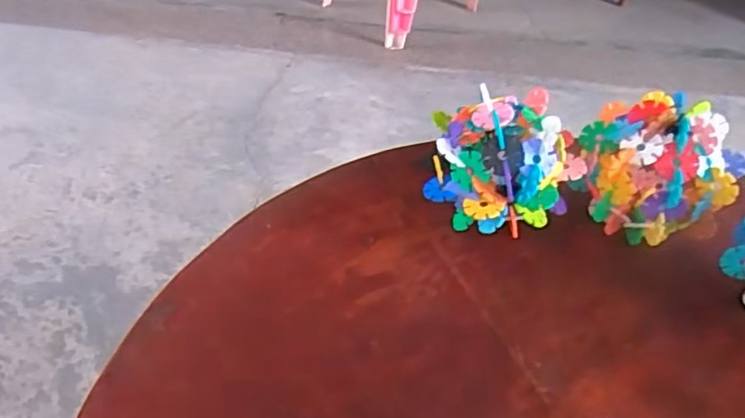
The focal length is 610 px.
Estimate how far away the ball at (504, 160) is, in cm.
50.8
